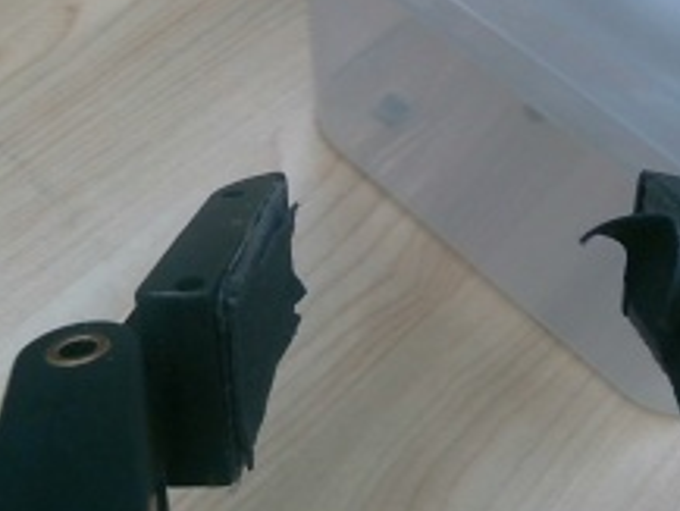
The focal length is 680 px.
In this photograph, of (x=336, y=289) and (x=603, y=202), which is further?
(x=336, y=289)

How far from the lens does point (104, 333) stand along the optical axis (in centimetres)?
7.6

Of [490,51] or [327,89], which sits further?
[327,89]

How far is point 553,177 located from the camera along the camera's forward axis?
0.518 ft

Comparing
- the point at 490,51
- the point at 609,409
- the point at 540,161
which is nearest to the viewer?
the point at 490,51

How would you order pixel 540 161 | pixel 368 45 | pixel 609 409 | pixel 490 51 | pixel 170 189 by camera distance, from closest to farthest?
pixel 490 51
pixel 540 161
pixel 368 45
pixel 609 409
pixel 170 189

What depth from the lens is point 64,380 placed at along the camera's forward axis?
0.070 meters

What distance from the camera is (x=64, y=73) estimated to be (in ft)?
0.829

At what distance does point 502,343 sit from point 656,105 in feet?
0.357

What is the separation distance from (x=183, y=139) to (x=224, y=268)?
0.551 ft

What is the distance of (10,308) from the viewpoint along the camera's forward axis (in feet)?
0.708

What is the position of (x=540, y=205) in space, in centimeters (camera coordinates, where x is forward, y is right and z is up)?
(17.1, 5.2, 1.3)

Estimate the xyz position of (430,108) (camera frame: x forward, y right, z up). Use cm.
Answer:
(17.7, 2.4, 3.9)

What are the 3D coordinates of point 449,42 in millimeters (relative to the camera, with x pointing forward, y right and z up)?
(143, 24, 46)

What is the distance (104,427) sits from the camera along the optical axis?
0.210 feet

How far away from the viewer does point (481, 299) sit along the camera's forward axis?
21.6cm

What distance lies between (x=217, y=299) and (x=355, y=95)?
0.139 m

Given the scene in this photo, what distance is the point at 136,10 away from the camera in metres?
0.265

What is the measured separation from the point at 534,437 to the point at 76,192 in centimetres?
16.5

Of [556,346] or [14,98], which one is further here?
[14,98]

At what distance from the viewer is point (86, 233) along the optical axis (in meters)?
0.226

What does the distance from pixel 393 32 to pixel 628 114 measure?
0.219 feet

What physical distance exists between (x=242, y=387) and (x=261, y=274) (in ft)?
0.048
